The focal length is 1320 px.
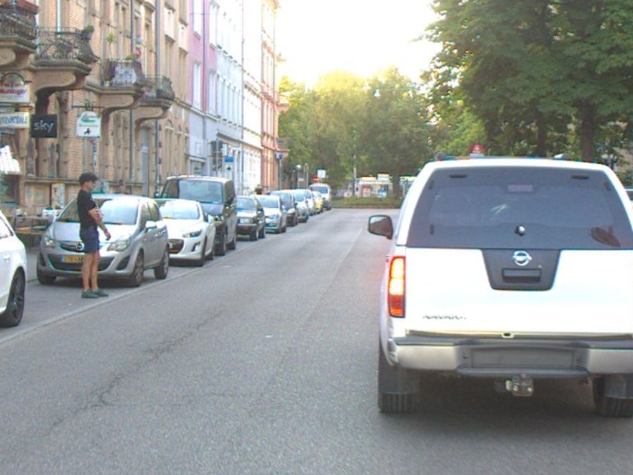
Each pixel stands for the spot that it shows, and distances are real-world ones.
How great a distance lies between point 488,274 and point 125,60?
1357 inches

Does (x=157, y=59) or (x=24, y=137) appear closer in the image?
(x=24, y=137)

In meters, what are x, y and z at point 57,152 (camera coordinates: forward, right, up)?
(36.23, -7.07, 2.21)

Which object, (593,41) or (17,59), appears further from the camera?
(17,59)

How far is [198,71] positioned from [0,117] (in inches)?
1356

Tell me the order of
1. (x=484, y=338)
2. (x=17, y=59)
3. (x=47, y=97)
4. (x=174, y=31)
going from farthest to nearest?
(x=174, y=31) → (x=47, y=97) → (x=17, y=59) → (x=484, y=338)

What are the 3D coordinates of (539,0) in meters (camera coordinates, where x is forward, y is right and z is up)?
(30.24, 5.14, 5.21)

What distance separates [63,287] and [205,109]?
44654mm

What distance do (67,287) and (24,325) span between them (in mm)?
5800

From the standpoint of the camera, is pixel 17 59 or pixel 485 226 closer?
pixel 485 226

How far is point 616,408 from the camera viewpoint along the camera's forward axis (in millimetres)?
9318

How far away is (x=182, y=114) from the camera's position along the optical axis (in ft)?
193

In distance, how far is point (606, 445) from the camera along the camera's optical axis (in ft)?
26.3

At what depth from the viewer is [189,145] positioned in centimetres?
6099

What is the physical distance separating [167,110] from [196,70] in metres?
15.5

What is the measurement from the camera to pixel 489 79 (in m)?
28.8

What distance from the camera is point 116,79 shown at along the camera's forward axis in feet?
137

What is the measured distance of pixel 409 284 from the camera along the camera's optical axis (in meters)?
8.48

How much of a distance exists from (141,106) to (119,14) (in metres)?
3.44

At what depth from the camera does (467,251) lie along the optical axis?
8452mm

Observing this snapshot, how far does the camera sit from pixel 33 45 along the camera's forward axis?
2936cm

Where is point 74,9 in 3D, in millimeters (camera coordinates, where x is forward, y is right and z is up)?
(38050, -6975, 6267)

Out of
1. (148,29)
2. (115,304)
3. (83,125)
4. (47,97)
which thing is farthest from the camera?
(148,29)
